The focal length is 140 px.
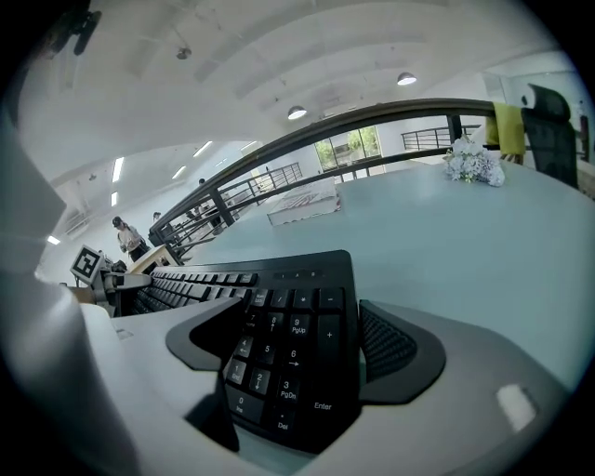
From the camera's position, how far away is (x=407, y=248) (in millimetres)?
142

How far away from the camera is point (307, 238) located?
248 mm

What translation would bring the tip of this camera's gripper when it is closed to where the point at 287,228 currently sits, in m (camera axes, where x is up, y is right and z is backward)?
(0.063, -0.015, -0.206)

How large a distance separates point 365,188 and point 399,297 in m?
0.342

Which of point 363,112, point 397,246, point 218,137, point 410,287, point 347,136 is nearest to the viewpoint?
point 410,287

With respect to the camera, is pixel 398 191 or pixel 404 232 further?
pixel 398 191

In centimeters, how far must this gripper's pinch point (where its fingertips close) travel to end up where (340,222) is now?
18.4

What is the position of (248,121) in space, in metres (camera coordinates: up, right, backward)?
(3.336, -1.464, -3.419)

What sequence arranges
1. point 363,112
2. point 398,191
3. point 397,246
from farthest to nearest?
point 363,112 → point 398,191 → point 397,246

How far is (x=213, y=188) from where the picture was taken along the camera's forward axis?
31.78 inches

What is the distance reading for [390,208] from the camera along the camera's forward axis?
0.744 ft

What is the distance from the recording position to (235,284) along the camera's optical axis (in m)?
0.124

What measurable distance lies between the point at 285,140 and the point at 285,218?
1.476 feet

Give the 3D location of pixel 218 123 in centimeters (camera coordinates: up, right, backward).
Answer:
(258.1, -185.3, -254.1)

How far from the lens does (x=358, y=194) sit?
1.117 ft

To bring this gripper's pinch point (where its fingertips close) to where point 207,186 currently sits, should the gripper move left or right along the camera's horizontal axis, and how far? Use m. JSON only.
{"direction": "left", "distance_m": 0.582}

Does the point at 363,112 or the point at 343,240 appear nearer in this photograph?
the point at 343,240

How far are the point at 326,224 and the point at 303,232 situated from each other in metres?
0.048

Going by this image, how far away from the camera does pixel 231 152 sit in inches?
179.62

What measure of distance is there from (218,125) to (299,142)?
3447mm

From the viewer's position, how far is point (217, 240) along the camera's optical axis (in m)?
0.437

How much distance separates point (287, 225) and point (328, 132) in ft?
1.548

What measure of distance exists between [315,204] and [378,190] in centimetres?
17.7

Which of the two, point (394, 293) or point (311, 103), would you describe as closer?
point (394, 293)

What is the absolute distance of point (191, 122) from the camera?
195.1 centimetres

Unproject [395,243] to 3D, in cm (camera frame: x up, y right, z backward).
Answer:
(-1.3, 12.5, -15.7)
